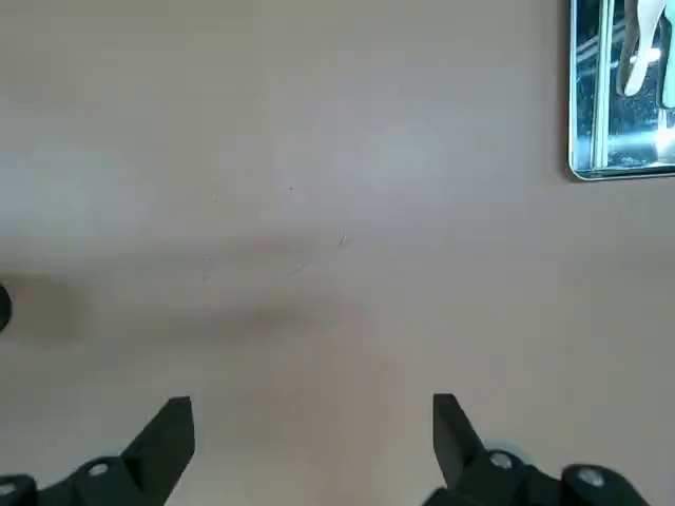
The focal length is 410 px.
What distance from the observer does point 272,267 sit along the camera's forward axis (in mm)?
571

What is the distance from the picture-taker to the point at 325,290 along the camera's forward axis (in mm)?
576

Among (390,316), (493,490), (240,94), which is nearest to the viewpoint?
(493,490)

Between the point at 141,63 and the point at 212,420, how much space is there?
50.6 centimetres

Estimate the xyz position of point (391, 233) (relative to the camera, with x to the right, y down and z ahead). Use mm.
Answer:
(73, -30, 566)

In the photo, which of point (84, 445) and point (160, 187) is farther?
point (84, 445)

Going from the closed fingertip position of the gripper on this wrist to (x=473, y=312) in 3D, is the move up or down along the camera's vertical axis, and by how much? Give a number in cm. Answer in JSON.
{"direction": "down", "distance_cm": 2.8}

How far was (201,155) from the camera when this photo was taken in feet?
1.801

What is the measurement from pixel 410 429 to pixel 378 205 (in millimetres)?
337

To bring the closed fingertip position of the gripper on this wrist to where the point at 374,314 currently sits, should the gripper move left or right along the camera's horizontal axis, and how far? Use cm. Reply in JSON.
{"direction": "right", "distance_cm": 6.0}

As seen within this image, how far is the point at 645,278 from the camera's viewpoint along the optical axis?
57.9 centimetres

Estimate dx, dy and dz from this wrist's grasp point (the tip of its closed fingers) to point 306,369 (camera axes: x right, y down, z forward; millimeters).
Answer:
(-39, 112, 436)

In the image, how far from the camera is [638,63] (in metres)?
0.537

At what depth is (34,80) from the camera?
1.746 feet

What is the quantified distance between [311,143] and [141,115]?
22.9 cm

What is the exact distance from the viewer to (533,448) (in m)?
0.613

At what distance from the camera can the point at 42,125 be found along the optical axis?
0.540 m

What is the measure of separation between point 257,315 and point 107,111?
0.341m

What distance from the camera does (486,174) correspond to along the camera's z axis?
0.557 meters

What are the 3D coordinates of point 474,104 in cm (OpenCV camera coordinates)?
(18.1, -20.1, 54.4)

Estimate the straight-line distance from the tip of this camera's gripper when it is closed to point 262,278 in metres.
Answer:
0.429

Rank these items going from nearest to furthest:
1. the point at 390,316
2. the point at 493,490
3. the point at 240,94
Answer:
the point at 493,490 < the point at 240,94 < the point at 390,316

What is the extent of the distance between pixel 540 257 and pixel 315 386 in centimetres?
37.0

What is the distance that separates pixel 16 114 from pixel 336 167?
1.413ft

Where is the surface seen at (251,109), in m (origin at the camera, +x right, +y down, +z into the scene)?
(-0.116, -0.194, 0.541)
